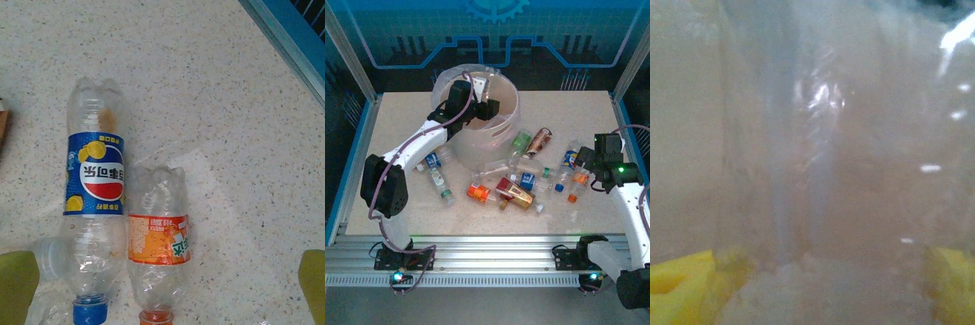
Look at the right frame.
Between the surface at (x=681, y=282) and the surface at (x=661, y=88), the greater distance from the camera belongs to the surface at (x=661, y=88).
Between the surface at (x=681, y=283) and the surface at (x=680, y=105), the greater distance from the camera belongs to the surface at (x=680, y=105).
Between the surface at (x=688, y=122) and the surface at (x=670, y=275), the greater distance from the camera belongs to the surface at (x=688, y=122).
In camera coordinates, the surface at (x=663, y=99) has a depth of 138 mm.
